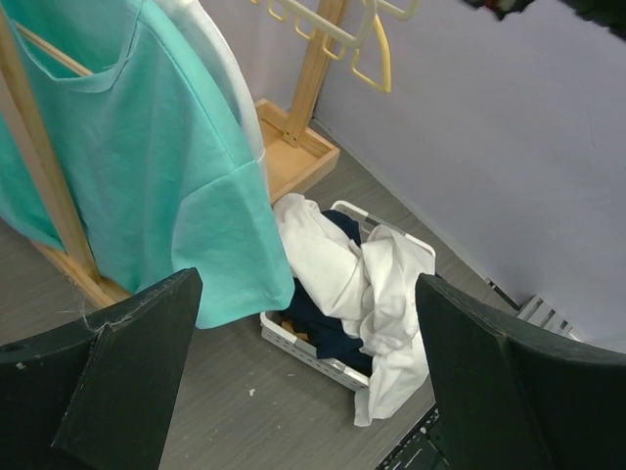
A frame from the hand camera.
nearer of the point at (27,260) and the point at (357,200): The point at (27,260).
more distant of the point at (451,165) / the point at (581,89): The point at (451,165).
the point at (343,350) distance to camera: 21.1 inches.
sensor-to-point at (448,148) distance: 31.9 inches.
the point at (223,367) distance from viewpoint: 22.8 inches.
